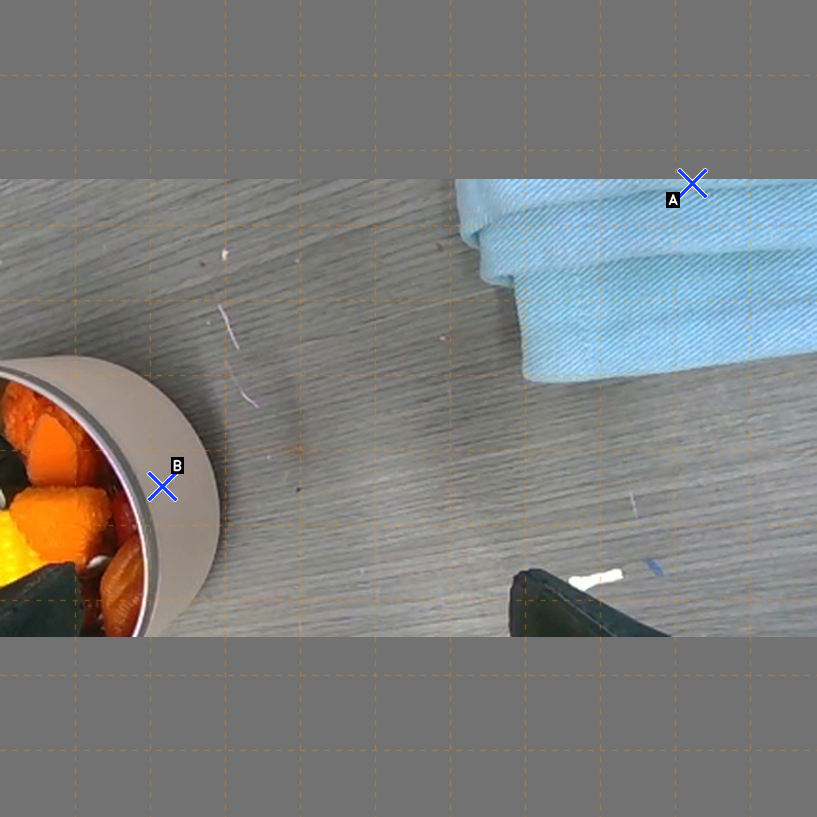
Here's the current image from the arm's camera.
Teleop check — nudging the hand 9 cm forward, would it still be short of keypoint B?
no
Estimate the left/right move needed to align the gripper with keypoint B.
left by 4.1 cm
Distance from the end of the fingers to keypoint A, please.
13.4 cm
